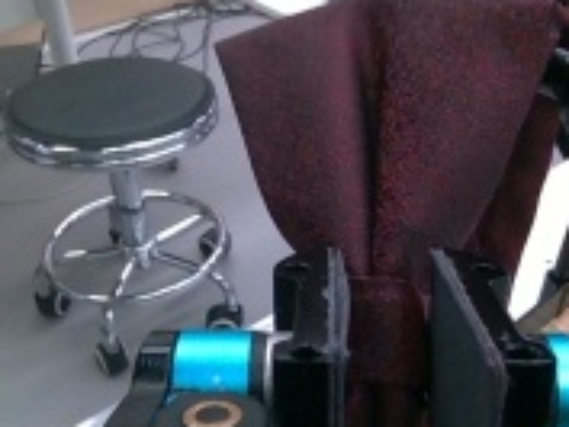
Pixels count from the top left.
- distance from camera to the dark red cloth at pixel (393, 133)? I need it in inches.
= 4.7
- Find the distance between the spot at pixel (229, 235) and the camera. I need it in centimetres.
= 141.4
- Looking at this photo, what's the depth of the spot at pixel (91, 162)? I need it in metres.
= 0.964
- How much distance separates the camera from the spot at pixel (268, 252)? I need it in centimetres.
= 145.0
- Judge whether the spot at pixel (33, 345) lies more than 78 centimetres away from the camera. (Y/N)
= Y
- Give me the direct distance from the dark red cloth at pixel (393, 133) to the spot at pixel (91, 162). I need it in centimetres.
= 88.9
